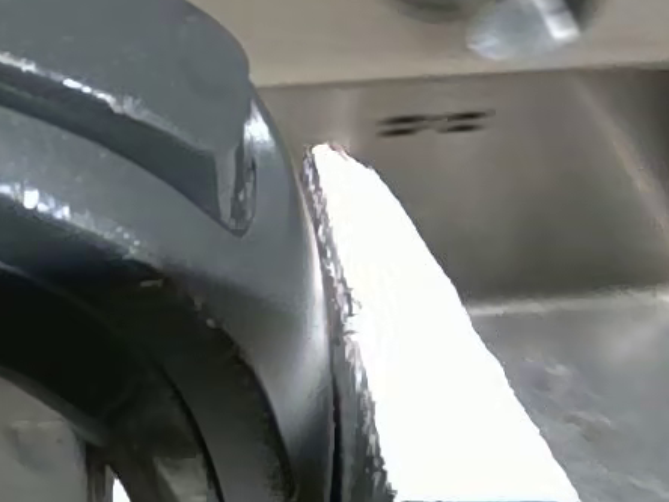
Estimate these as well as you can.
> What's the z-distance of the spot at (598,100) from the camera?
48.0 cm
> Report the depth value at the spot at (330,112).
44.0 cm
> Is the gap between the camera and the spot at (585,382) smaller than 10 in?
No
